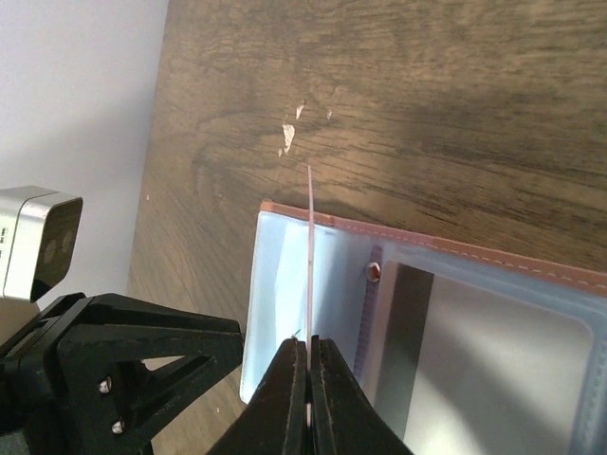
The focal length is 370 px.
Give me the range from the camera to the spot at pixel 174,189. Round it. approximately 0.35 m
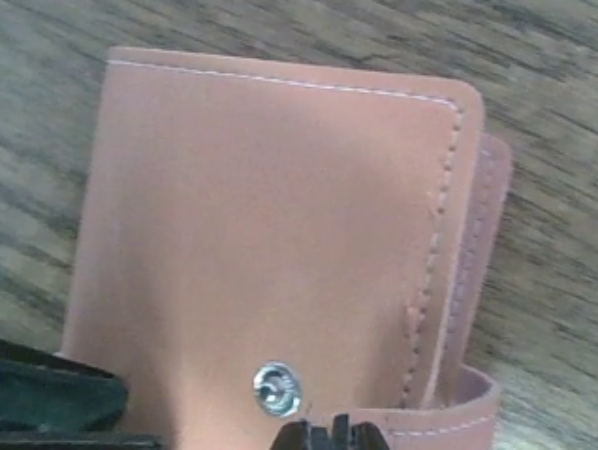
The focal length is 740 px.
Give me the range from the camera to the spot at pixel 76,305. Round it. approximately 0.15 m
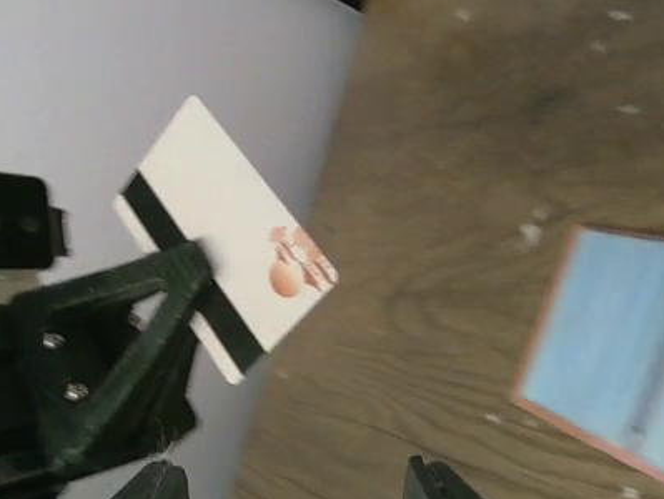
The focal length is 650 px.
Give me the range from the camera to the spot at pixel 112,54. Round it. approximately 0.69 m
